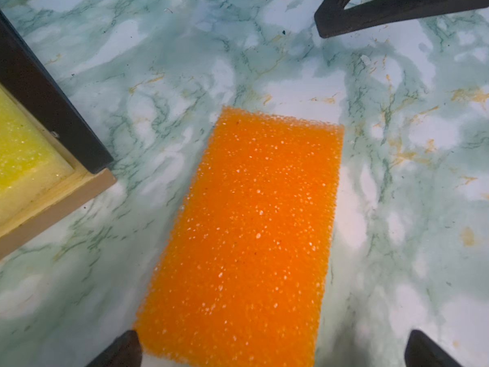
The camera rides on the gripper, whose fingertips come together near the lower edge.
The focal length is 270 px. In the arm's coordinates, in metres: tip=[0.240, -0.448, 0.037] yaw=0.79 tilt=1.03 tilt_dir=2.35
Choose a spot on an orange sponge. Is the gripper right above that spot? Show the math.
Orange sponge: pixel (230, 309)
Spot straight below the gripper: (269, 346)
Error right in the image ≈ -0.013 m
Error up in the image ≈ 0.011 m
Image right, in the arm's axes = (cos(yaw), sin(yaw)) = (cos(0.79), sin(0.79)) = (0.704, 0.710)
Image up, in the arm's axes = (-sin(yaw), cos(yaw)) = (-0.710, 0.704)
Move = error right · image right + error up · image up = -0.013 · (0.704, 0.710) + 0.011 · (-0.710, 0.704) = (-0.017, -0.001) m
Goal = tip + move = (0.240, -0.448) + (-0.017, -0.001) = (0.223, -0.449) m
Distance to move = √((-0.017)² + (-0.001)²) = 0.017 m
Lined up (within 0.02 m)? 0.017 < 0.02, so yes
